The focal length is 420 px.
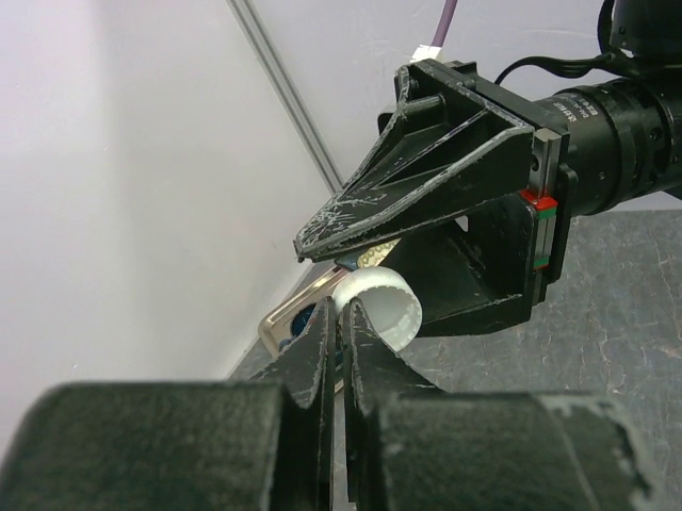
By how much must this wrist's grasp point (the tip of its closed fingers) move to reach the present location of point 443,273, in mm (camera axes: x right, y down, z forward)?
(44, -12, 34)

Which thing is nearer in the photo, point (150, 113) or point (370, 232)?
point (370, 232)

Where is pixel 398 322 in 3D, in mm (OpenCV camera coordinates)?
(18, 23, 148)

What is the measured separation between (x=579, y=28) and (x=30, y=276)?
765 millimetres

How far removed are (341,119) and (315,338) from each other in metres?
0.772

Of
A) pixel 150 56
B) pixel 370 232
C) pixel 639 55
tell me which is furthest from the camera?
pixel 150 56

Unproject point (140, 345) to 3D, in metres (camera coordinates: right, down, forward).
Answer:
(-0.314, 0.134, 0.631)

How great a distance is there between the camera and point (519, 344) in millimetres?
523

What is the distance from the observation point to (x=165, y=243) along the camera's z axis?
0.657m

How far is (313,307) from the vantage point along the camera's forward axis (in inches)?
26.08

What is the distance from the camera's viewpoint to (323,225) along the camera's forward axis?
138 mm

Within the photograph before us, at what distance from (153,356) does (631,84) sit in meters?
0.672

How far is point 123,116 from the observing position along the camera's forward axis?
60.1cm

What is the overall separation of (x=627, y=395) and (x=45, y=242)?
27.79 inches

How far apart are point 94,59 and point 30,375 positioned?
42.9cm

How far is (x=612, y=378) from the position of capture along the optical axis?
0.443 m

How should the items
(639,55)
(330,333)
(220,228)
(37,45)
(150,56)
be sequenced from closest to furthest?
(330,333), (639,55), (37,45), (150,56), (220,228)

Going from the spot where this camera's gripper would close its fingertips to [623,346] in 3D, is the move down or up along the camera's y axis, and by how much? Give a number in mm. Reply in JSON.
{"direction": "down", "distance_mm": 82}

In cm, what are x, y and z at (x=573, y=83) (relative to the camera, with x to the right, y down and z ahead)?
(30.9, -23.6, 56.2)

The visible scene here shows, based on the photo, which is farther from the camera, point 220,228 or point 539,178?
point 220,228

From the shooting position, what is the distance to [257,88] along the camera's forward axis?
784 mm

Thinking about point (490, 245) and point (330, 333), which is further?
point (490, 245)

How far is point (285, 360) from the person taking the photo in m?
0.093

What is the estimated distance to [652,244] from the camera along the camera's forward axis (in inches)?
21.61

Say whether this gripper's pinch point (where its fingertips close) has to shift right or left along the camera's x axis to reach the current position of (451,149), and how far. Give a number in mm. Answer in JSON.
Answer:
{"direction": "right", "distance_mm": 39}

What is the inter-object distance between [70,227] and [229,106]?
1.093ft

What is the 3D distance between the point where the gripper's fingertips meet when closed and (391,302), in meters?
0.018
